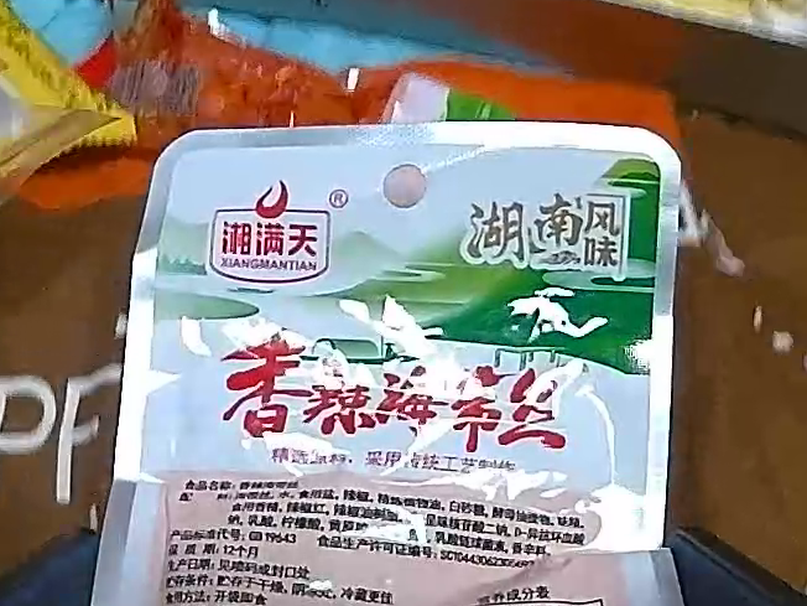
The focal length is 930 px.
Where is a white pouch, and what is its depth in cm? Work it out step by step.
Position in the image: (396, 407)
Edge pixels: (112, 469), (668, 460)
Apparent size = sqrt((668 - 112)**2 + (469 - 460)**2) = 556 px
True size ~ 9.0 cm
Distance = focal length * true size / apparent size = 930 * 9.0 / 556 = 15.1 cm
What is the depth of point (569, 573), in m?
0.131
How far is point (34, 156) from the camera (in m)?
0.217
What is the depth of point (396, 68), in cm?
26.1
